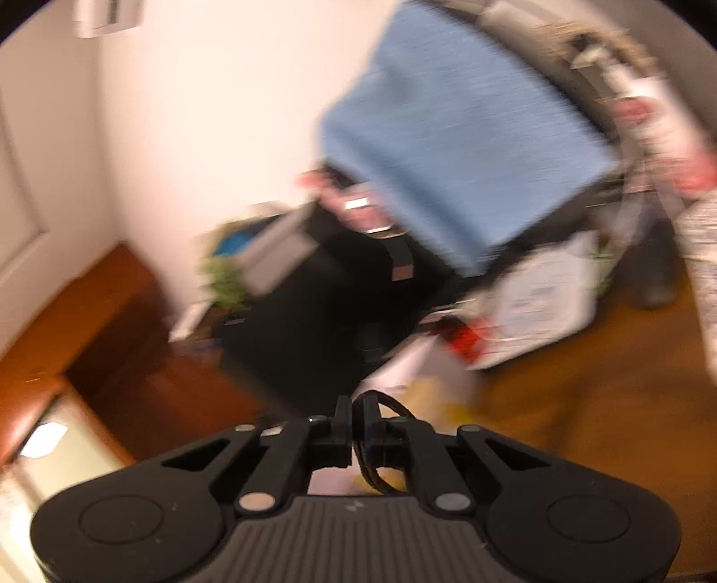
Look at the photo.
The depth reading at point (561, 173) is 37 cm.
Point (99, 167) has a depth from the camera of 134 cm.
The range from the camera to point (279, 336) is 71 cm.
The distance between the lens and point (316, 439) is 9 cm.
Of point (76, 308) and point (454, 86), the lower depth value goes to point (454, 86).
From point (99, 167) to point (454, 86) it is 200 cm.
